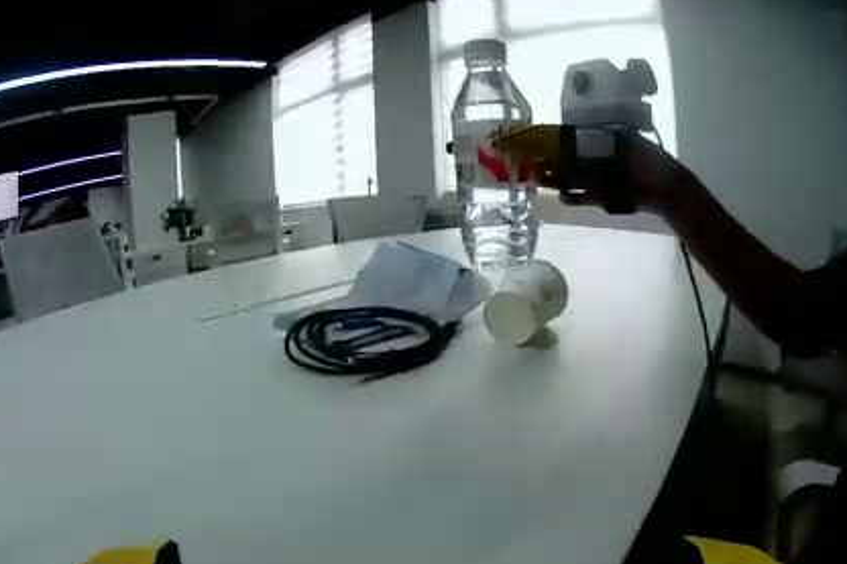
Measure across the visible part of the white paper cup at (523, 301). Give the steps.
Physical size: about 9.1 cm
Endpoints: (489, 331), (558, 271)
Size in the image = sqrt((558 - 489)^2 + (331 - 271)^2) = 91 px
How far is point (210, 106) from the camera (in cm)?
541.3
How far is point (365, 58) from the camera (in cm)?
366.0
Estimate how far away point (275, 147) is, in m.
4.842
